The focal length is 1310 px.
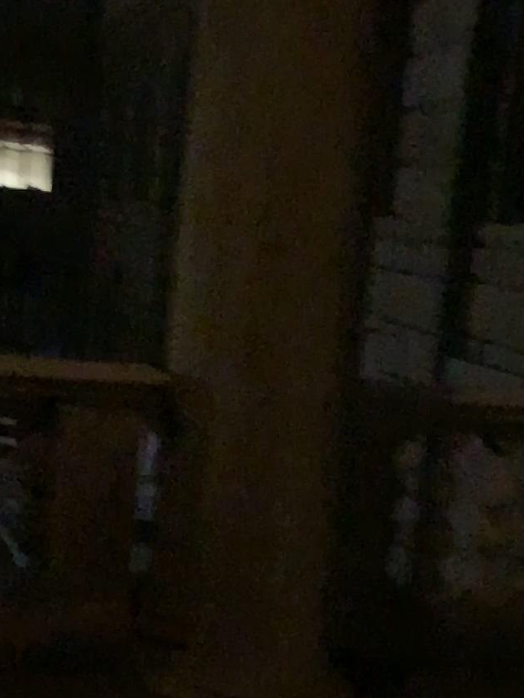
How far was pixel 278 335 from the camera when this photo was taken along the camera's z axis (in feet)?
11.9

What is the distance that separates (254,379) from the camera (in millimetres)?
3681

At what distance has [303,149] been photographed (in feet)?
11.8

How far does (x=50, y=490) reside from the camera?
4.26m

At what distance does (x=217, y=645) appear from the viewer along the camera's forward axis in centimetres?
380

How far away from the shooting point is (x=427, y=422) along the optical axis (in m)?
4.54
